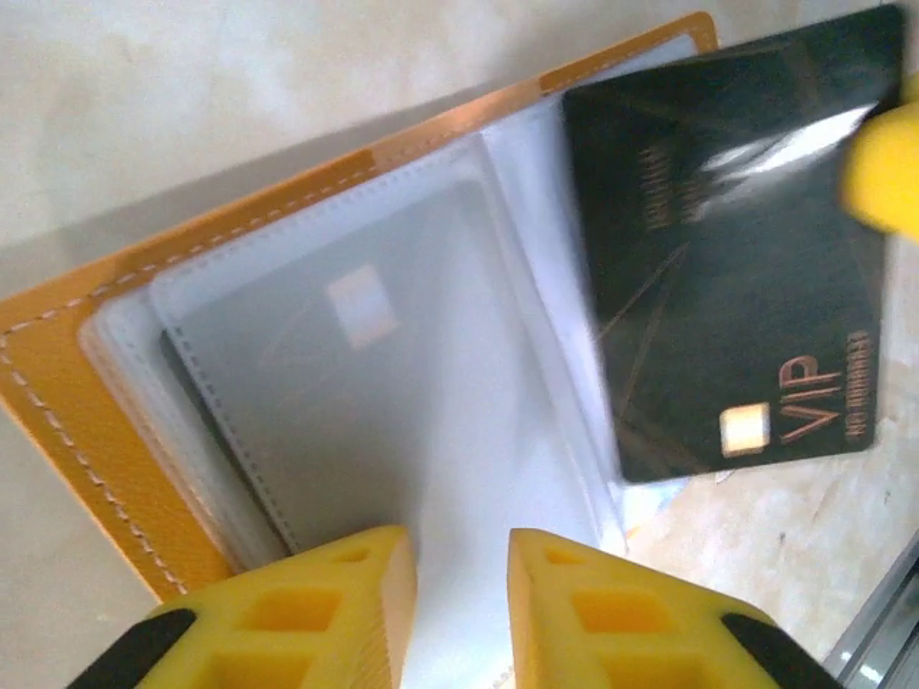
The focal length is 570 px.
<question>When handing tools across in bottom-to-top image order, which of the black VIP card near x=718, y=259 or the pale card near x=346, y=373 passes over last?</question>
<answer>the black VIP card</answer>
<question>If this photo were rotated 180 degrees, which would then sit nearer the bottom edge, the black VIP card near x=718, y=259 or the pale card near x=346, y=373?</question>
<answer>the black VIP card</answer>
<question>To avoid crossing, the arm entering from the image's right edge should take which object, the pale card near x=346, y=373 or the black VIP card near x=718, y=259?</question>
<answer>the black VIP card</answer>
<question>Which thirds line would the black VIP card near x=718, y=259 have to cross the centre of the frame to reach: right or left?</question>
<answer>left</answer>
